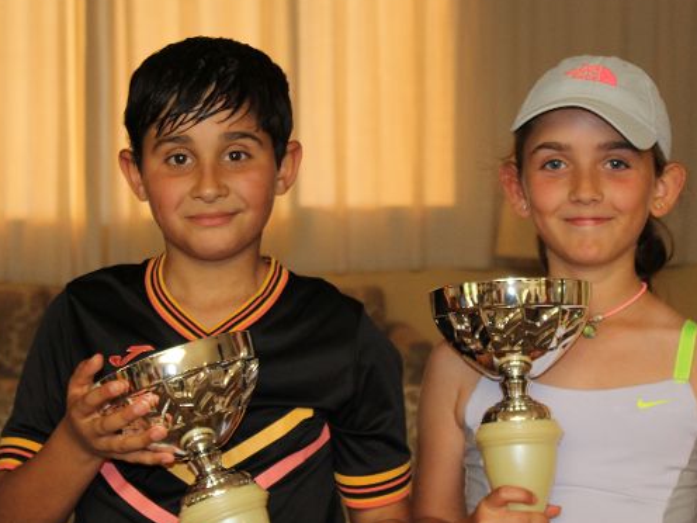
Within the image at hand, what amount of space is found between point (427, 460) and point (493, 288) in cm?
31

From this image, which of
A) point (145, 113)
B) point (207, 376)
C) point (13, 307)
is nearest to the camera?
point (207, 376)

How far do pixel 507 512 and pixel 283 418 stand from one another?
28 cm

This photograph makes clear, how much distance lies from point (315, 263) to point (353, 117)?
73cm

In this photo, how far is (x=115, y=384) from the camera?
1216 millimetres

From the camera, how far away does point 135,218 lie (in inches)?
251

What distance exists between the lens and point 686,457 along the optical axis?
1.53 m

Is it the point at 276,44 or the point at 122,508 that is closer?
the point at 122,508

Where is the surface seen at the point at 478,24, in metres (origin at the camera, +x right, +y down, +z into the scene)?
(0.63, -1.14, 6.31)

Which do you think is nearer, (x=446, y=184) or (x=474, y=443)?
(x=474, y=443)

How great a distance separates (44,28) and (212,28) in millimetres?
813

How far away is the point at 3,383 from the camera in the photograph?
18.9 ft

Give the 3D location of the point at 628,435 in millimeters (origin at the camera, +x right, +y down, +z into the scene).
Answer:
(328, 203, 1518)

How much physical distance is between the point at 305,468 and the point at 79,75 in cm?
526

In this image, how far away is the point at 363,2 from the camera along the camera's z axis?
20.8ft

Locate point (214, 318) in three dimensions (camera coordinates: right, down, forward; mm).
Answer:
(-155, 66, 1516)

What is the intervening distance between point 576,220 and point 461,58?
4.85 metres

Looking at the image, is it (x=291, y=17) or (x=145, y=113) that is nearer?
(x=145, y=113)

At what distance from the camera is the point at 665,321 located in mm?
1598

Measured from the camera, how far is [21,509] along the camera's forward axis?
56.1 inches

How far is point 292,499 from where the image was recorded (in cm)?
144

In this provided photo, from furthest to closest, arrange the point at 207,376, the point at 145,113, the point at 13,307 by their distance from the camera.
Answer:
the point at 13,307 > the point at 145,113 > the point at 207,376

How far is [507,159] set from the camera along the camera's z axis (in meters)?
1.73
